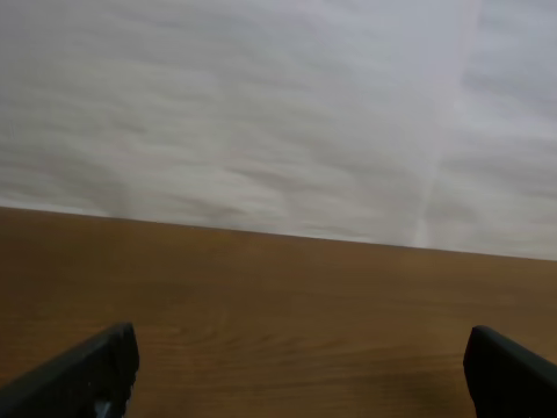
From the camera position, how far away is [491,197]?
0.649 metres

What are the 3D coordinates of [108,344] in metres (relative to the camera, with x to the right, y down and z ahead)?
(-0.039, 0.031, 0.089)

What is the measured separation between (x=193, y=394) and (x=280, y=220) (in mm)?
362

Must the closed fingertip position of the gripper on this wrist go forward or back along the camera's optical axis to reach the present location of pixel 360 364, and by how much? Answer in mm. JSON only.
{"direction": "forward", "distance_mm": 315}

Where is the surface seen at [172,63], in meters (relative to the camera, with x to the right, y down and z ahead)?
(-0.156, -0.215, 0.563)

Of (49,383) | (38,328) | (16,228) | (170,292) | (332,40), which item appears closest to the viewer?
(49,383)

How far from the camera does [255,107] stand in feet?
1.936

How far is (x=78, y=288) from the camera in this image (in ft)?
1.597

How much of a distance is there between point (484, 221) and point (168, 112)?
1.898ft

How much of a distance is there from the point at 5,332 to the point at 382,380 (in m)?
0.404

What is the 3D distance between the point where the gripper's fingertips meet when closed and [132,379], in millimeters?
44

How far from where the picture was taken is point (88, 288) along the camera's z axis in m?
0.489

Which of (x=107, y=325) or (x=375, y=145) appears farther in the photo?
(x=375, y=145)

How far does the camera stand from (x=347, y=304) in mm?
509

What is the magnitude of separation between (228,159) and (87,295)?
0.941 feet

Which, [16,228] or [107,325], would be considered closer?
[107,325]

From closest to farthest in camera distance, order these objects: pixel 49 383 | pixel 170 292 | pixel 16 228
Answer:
pixel 49 383 → pixel 170 292 → pixel 16 228

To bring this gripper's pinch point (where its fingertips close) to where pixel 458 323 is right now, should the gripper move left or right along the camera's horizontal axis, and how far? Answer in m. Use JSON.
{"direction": "right", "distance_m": 0.238}

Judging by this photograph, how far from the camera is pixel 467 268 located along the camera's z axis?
63.3 cm

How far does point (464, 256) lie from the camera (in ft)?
2.228

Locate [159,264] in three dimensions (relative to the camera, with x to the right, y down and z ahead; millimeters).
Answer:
(-173, 81, 558)

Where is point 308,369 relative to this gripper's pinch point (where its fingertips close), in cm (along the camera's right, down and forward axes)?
(2.7, 13.5, 30.2)

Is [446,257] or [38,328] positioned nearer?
[38,328]

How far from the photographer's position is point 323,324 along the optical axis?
46.6 centimetres

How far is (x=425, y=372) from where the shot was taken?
40.8 cm

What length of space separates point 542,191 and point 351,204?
0.343 meters

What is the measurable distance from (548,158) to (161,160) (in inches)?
25.74
